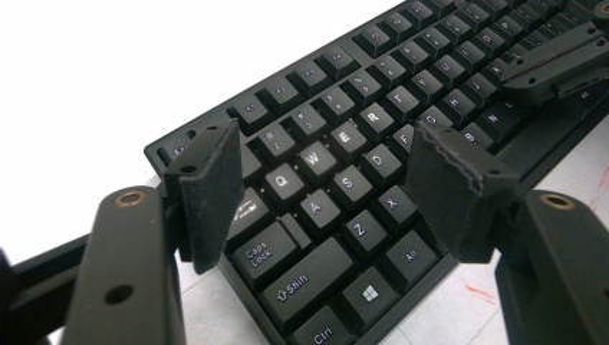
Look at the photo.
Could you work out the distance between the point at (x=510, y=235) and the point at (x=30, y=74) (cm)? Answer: about 24 centimetres
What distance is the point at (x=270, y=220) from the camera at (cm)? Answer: about 13 centimetres
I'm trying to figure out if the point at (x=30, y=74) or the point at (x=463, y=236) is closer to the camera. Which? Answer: the point at (x=463, y=236)
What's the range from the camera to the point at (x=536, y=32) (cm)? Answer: about 19 centimetres
